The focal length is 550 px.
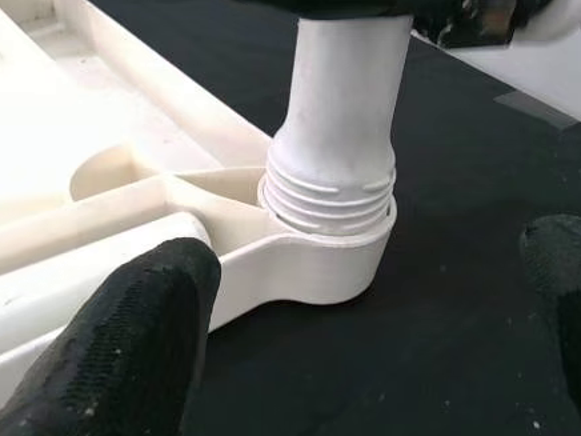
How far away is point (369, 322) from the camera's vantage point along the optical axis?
0.223 metres

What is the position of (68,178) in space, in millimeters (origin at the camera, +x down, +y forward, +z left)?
(-15, 209, 83)

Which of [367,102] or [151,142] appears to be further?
[151,142]

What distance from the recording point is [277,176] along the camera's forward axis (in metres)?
0.202

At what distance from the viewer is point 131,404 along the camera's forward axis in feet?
0.222

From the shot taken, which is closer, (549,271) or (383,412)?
(549,271)

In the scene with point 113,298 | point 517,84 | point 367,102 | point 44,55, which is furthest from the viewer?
point 517,84

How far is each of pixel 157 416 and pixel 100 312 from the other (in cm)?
1.6

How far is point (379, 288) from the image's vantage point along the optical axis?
0.238m

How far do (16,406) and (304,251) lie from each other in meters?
0.142

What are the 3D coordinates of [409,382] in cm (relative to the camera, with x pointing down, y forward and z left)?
(6.2, 20.3, -4.5)

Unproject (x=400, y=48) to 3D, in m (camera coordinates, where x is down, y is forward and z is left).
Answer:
(-0.055, 0.171, -0.036)

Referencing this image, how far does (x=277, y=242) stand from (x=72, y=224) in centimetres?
7.1

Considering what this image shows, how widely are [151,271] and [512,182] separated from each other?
0.924 ft

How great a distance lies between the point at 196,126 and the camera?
298 mm

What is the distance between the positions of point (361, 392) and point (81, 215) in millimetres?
118

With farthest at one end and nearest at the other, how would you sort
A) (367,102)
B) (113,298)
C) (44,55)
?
(44,55) > (367,102) > (113,298)

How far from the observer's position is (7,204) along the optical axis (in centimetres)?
20.5

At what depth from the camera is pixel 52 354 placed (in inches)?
2.78

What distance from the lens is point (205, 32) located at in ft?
1.404

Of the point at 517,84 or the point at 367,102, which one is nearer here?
the point at 367,102

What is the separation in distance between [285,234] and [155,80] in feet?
0.551

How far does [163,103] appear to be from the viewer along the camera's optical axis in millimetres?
324
